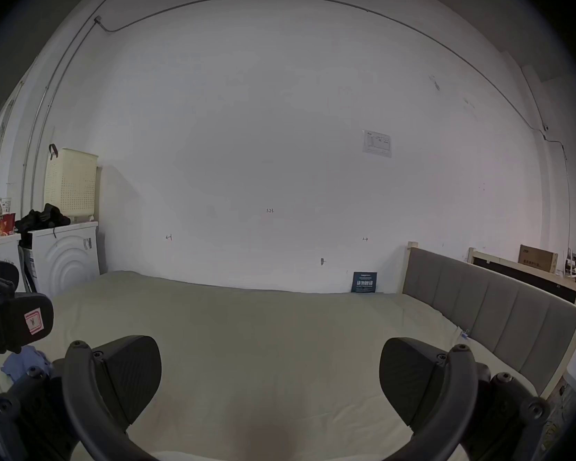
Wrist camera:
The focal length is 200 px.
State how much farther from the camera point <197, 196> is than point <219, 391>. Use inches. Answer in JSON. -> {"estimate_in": 29.6}
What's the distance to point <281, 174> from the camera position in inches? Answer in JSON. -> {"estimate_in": 44.8}
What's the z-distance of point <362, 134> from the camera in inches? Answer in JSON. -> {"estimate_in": 45.4}
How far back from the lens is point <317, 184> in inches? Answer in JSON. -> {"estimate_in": 45.6}
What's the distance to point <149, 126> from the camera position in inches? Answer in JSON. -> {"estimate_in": 40.8}
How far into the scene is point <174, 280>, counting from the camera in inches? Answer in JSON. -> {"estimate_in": 43.2}
